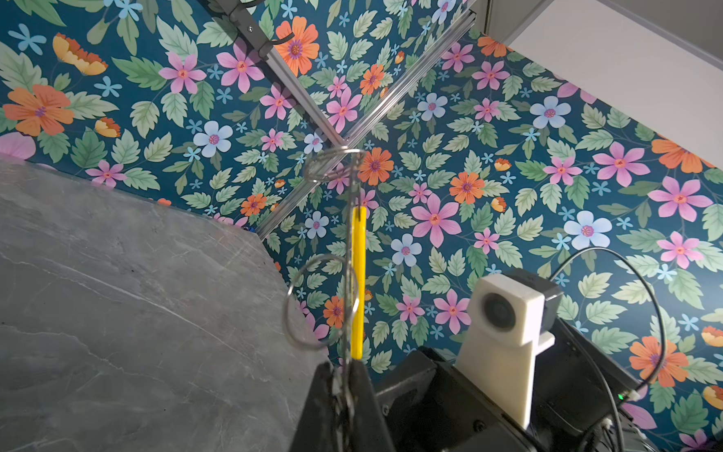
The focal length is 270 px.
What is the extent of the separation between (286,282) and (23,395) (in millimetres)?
658

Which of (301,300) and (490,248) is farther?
(301,300)

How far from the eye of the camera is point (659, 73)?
0.734 meters

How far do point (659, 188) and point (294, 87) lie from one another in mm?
841

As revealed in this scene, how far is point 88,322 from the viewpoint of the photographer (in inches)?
12.74

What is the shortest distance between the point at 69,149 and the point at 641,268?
114.3cm

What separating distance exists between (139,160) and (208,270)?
25.2 cm

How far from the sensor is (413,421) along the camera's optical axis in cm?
20.1

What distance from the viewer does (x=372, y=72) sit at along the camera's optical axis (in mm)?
781

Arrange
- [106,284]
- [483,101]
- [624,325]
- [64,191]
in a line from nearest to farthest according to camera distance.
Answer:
[106,284]
[64,191]
[624,325]
[483,101]

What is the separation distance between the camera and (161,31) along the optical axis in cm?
42.5

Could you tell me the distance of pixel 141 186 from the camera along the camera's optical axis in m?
0.564

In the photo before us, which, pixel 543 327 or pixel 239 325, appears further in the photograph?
pixel 239 325

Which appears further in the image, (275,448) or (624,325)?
(624,325)

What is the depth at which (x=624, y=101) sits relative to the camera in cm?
74.3

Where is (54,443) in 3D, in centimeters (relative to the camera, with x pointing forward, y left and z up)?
(23.7, 28.6, -18.9)

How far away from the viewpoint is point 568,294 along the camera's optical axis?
2.181 feet

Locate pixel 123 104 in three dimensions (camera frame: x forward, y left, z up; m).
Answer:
(0.452, 0.420, 0.201)

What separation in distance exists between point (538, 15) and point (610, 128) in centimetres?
41.7

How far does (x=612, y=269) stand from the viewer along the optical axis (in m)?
0.649

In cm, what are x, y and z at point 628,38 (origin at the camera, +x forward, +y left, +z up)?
(77.2, -70.5, 46.5)

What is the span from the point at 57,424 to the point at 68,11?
1.572 ft

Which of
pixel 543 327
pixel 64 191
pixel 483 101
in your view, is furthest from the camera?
pixel 483 101
